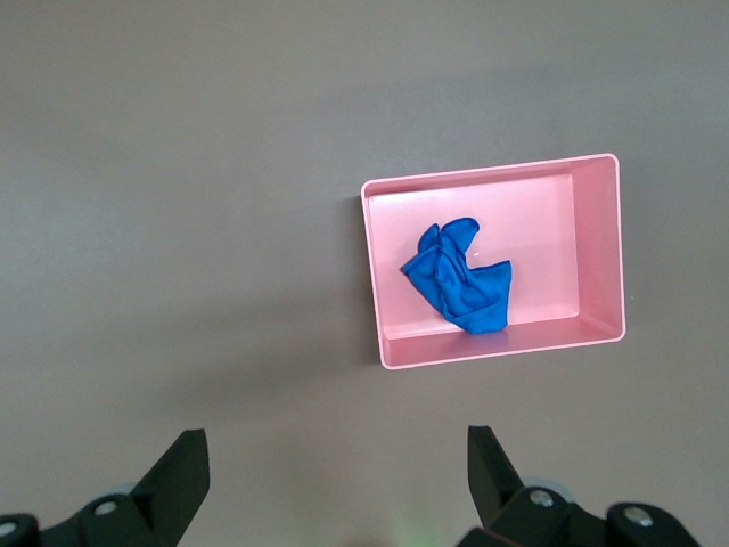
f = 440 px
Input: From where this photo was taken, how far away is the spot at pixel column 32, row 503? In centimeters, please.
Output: 68.7
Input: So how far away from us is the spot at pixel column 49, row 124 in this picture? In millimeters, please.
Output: 607
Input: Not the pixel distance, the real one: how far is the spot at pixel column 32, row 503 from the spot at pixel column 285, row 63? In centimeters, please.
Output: 77.4
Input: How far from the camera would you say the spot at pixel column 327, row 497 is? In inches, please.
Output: 27.2
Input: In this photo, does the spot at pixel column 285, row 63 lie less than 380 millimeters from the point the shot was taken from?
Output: no
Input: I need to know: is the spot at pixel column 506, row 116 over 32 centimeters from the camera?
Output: yes
